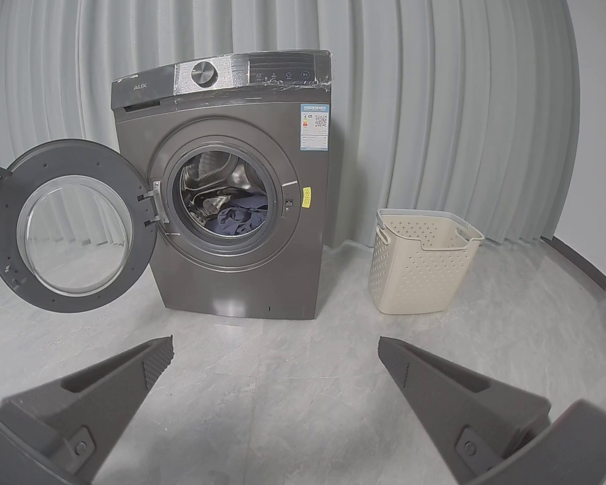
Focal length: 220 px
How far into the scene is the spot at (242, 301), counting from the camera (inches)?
The spot at (242, 301) lies at roughly 29.6 inches from the camera.
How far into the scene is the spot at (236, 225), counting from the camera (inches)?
The spot at (236, 225) lies at roughly 29.3 inches from the camera.
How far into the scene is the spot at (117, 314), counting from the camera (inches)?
The spot at (117, 314) lies at roughly 28.4 inches from the camera.
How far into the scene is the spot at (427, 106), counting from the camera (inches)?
The spot at (427, 106) lies at roughly 36.8 inches from the camera.
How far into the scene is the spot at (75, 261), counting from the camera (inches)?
The spot at (75, 261) lies at roughly 38.3 inches from the camera.
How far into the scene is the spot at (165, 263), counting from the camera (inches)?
The spot at (165, 263) lies at roughly 26.3 inches from the camera.
